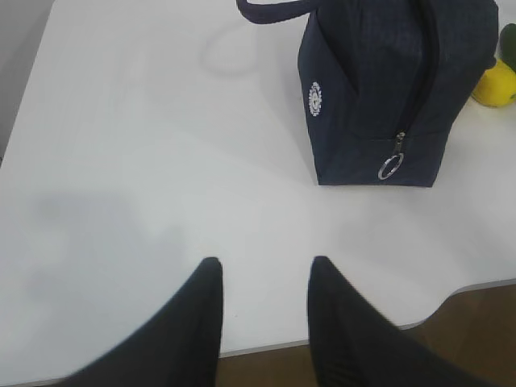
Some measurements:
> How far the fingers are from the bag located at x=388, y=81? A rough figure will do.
28 cm
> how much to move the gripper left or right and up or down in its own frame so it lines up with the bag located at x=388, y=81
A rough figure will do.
11 cm to the right; 3 cm up
